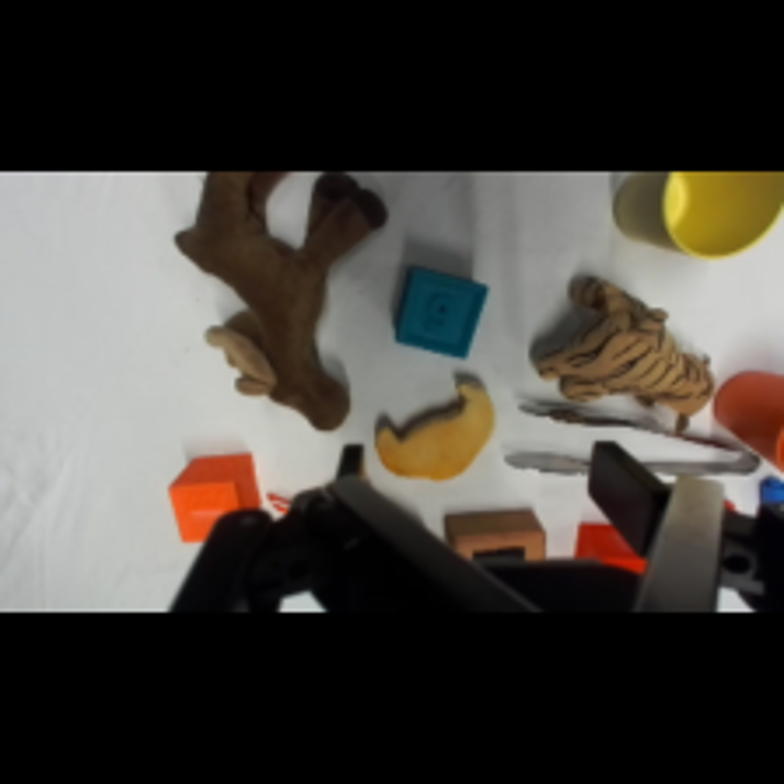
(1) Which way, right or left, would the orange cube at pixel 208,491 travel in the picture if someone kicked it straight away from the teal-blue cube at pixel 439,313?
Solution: left
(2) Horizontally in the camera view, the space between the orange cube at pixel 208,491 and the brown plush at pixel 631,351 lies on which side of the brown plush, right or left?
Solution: left
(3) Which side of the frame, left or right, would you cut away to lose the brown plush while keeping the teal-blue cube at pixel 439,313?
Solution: right
